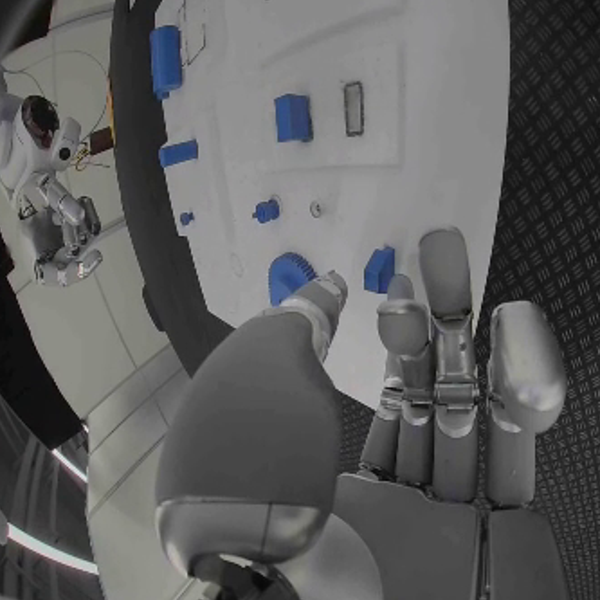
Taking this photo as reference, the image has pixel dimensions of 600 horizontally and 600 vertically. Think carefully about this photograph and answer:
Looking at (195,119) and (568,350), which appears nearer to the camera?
(568,350)

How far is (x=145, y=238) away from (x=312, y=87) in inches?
29.06

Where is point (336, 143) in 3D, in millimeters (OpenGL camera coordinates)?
(18, 72, -131)

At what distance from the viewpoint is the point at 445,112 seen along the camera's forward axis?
3.54 inches

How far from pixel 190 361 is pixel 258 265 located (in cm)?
61.7

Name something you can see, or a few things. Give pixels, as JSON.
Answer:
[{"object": "board", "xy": [420, 67]}]

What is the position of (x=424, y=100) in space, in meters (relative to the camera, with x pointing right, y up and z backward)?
(0.054, 0.079, -0.095)

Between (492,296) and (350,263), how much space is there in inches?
3.60

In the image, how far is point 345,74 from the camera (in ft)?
0.368

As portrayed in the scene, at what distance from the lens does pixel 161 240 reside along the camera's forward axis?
524 mm

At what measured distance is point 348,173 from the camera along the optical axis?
140 millimetres

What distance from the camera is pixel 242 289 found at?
28.5 centimetres

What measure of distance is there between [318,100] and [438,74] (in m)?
0.067

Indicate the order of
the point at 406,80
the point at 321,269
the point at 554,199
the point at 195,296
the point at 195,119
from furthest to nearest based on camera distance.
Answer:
the point at 195,296, the point at 195,119, the point at 321,269, the point at 406,80, the point at 554,199

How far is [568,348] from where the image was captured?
7.8cm

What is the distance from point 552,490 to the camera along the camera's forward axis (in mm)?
96

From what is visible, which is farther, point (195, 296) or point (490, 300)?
point (195, 296)

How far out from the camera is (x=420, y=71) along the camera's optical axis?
91mm
